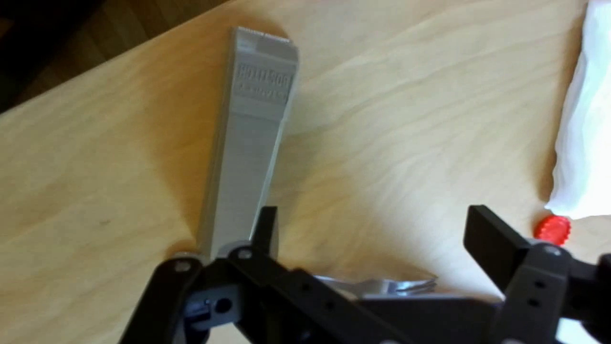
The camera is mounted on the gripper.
Tell me the distance from the viewpoint to the spot at pixel (74, 176). A rough figure will do. Say it as you would aloud.
Two hundred fifteen millimetres
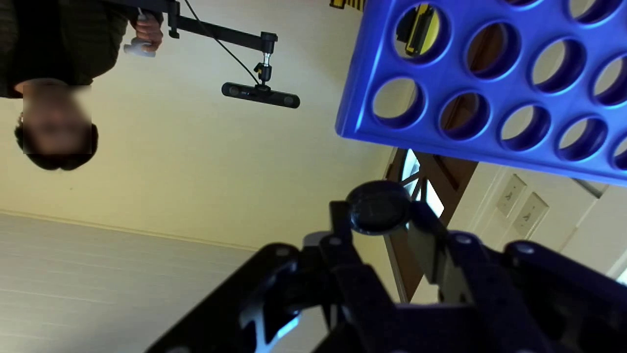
Tell me the distance from the viewpoint to the spot at pixel (226, 61). A rough figure will do. Say it as you would aloud.
One thousand seven hundred ninety-three millimetres
